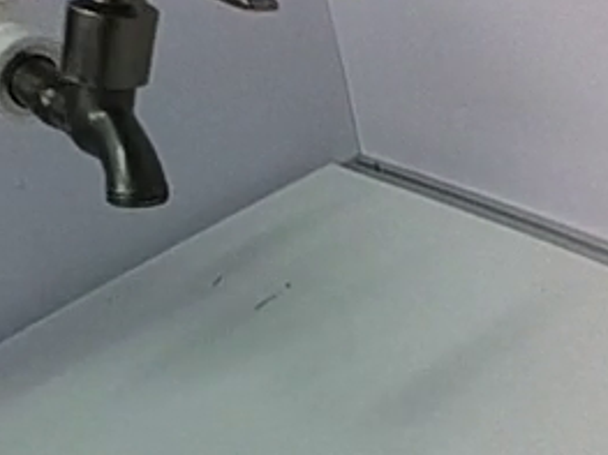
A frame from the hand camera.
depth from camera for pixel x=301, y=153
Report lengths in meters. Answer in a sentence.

Judging by eye, pixel x=301, y=153 is 0.815 metres from the camera.

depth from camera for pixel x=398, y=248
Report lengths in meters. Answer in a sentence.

Judging by eye, pixel x=398, y=248 is 0.642 metres from the camera.

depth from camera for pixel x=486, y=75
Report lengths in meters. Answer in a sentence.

Judging by eye, pixel x=486, y=75 is 0.656 metres from the camera.

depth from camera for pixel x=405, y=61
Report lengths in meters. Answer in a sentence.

Judging by eye, pixel x=405, y=61 is 0.733 metres from the camera.

